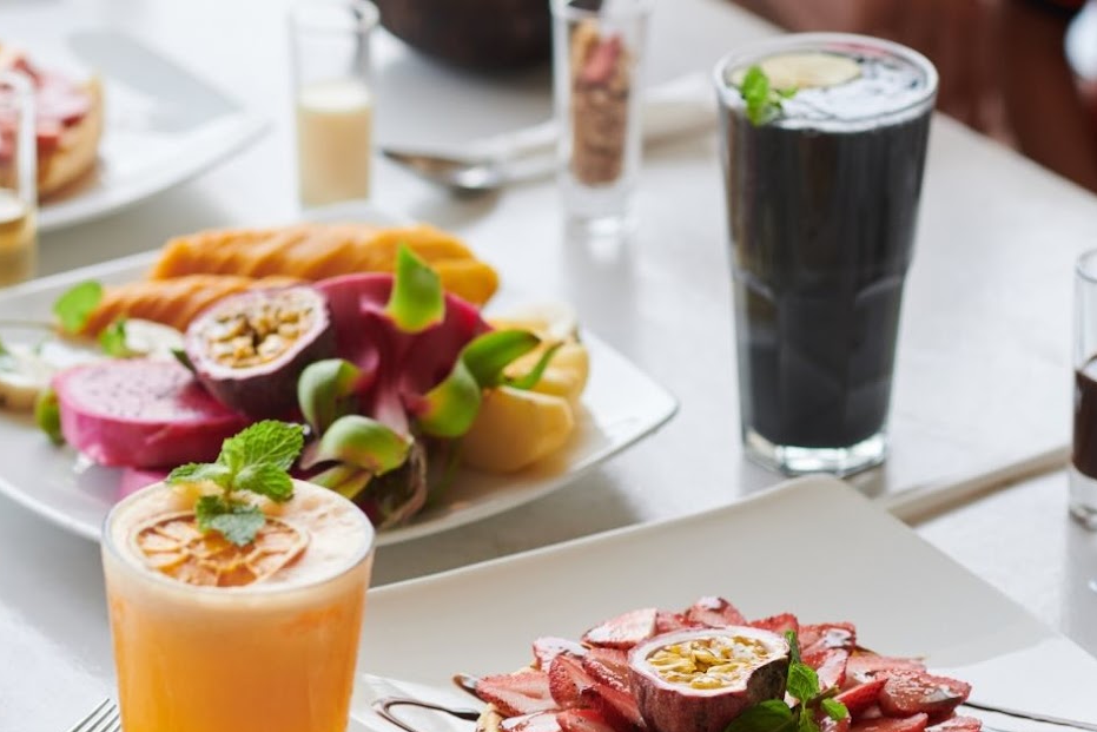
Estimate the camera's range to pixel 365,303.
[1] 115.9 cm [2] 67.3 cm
1
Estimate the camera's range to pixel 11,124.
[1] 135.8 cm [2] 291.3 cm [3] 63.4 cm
1
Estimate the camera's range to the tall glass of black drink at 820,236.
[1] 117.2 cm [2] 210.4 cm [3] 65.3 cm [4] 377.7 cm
1
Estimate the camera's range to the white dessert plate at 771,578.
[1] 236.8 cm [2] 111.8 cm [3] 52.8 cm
2
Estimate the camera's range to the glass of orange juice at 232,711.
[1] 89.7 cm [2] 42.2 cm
1
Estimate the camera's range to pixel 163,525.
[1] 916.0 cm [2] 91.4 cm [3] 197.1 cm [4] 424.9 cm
2
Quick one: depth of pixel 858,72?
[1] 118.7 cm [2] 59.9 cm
1
